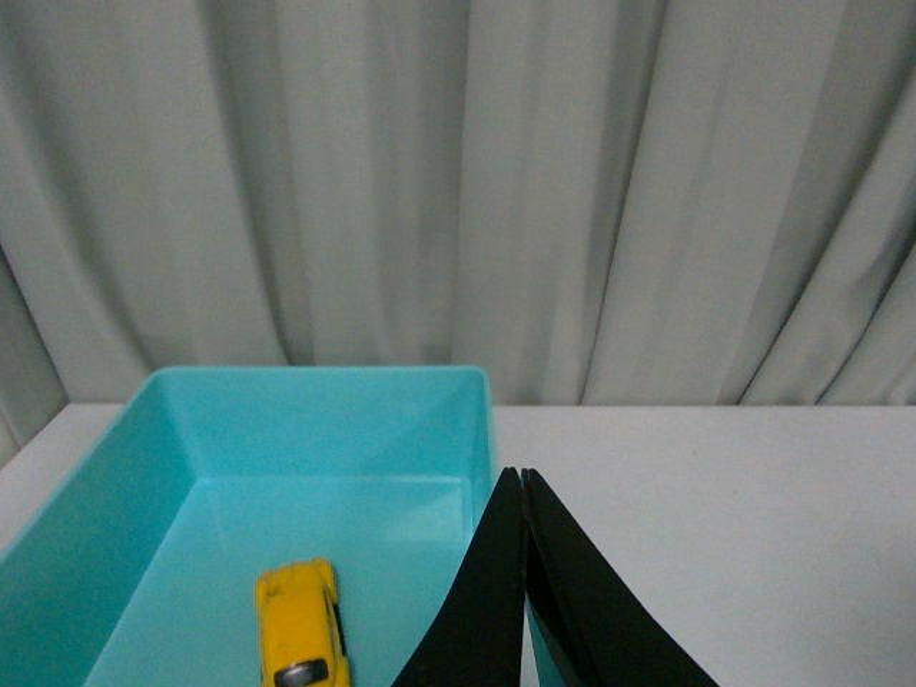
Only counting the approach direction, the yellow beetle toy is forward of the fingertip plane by 10 centimeters.
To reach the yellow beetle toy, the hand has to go left.
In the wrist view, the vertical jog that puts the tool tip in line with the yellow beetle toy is 21 centimeters down.
